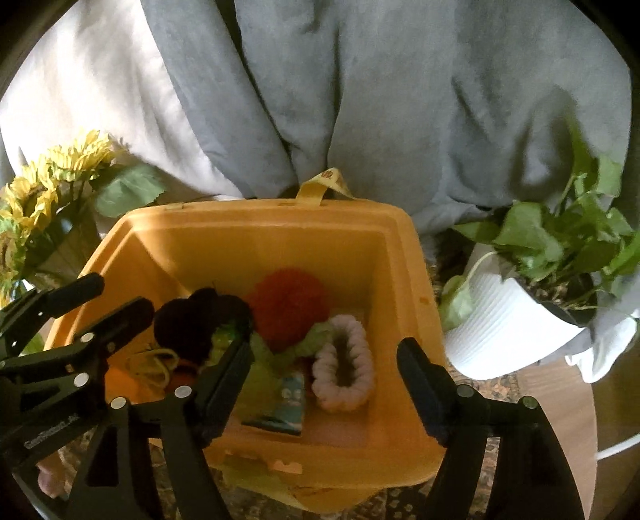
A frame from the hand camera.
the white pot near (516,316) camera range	13.7 centimetres
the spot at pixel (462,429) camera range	5.4 centimetres
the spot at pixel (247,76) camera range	16.3 centimetres
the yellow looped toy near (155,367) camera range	15.9 centimetres
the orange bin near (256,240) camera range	21.2 centimetres
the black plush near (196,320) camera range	22.6 centimetres
